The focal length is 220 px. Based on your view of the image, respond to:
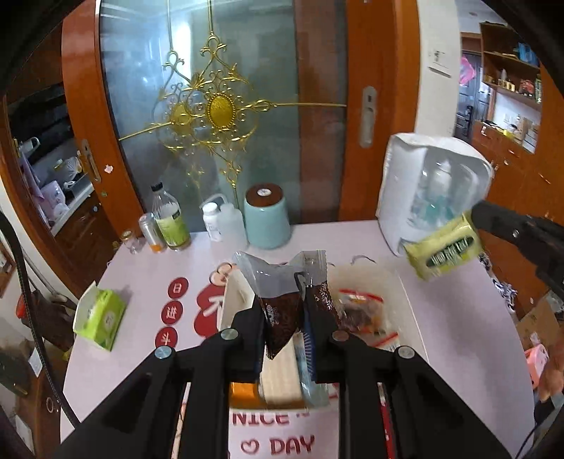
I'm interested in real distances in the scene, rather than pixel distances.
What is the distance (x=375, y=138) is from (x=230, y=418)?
67.0 cm

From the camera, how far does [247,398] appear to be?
9.99 inches

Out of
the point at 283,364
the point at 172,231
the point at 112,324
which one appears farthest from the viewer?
the point at 172,231

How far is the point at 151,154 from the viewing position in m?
0.478

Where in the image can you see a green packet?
[442,249]

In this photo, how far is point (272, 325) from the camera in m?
0.101

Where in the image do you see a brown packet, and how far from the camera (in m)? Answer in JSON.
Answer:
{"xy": [282, 311], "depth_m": 0.106}

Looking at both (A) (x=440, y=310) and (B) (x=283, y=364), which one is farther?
(A) (x=440, y=310)

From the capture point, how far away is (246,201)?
0.484 m

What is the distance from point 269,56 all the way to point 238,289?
504mm

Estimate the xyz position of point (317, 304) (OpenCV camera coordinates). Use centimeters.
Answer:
(1.9, 3.3, 10.6)

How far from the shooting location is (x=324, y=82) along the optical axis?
398mm

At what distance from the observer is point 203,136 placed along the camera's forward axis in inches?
18.29

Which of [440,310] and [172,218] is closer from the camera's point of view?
[440,310]

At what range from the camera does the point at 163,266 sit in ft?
1.694

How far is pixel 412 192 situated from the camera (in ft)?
1.224

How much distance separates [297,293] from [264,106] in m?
0.461

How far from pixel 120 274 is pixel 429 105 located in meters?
0.964

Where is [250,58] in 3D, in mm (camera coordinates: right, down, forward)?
(-66, -394, 349)
